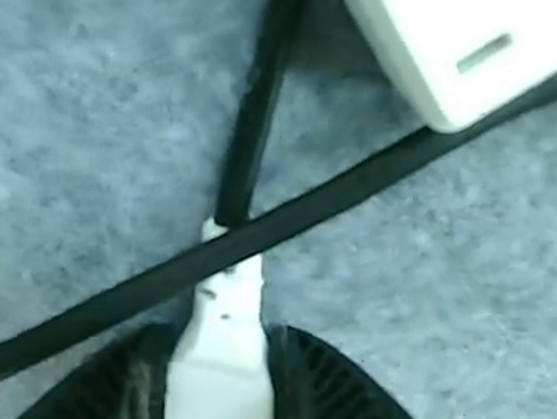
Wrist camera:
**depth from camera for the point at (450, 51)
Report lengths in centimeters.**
It's about 8.2 cm away.

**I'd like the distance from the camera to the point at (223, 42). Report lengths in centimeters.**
That's 10.0 cm.

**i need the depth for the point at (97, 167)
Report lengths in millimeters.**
Its depth is about 106 mm.

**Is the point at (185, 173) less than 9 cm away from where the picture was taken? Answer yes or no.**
No

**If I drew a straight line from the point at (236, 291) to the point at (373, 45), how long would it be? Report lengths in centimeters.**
4.2 cm

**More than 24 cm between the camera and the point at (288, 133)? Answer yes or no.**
No

